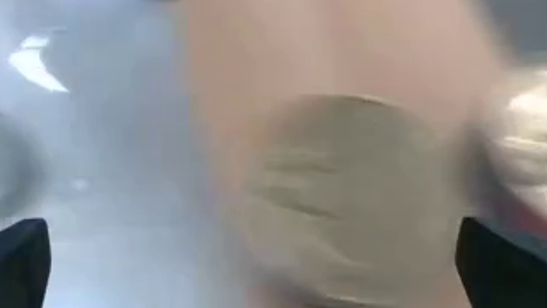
Operator: Is it pixel <156, 223> or pixel <14, 250> that's closer to the camera?
Robot: Pixel <14, 250>
Operator: Pixel <385, 82> or pixel <11, 67>, which one's closer?
Robot: Pixel <385, 82>
Operator: Pixel <64, 225> — depth?
Robot: 16.8 in
Operator: dist pixel <64, 225> to pixel <156, 223>?
Robot: 2.9 in
Operator: In this picture, how far from the camera is pixel <19, 260>?
Robot: 3.4 in
Operator: Along the viewing direction, how far away is pixel <79, 161>?
Robot: 17.8 in
